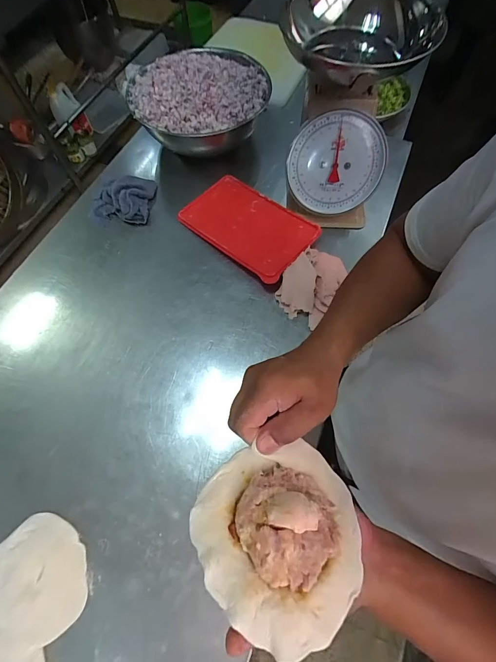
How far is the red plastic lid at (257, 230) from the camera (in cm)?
70.7
